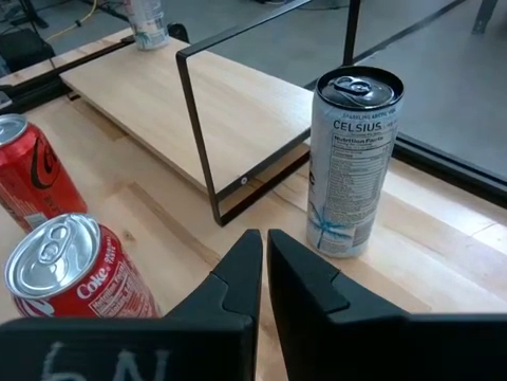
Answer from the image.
1. Hey, how wide's the slim can at pixel [359, 90]?
52 mm
2. Which sits further from the lens, the red can at pixel [14, 164] or the slim can at pixel [359, 90]?
the red can
